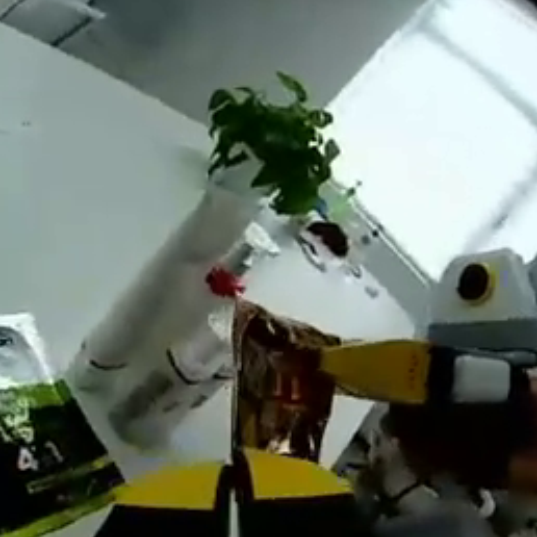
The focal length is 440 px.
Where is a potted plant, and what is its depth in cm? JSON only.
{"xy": [275, 140], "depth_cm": 100.1}
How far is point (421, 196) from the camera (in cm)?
233.5
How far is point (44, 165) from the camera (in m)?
0.552
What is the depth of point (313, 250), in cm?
137.4
